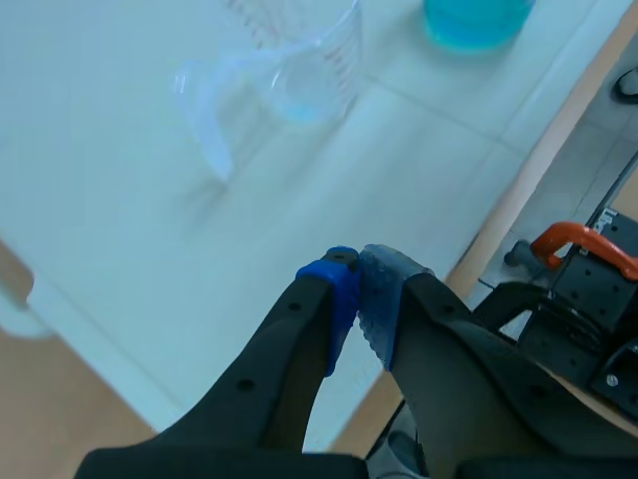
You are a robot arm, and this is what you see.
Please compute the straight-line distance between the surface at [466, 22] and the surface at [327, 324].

They're about 258 mm apart.

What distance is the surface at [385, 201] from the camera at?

Estimated at 259 mm.

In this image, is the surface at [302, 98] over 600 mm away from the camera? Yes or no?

no

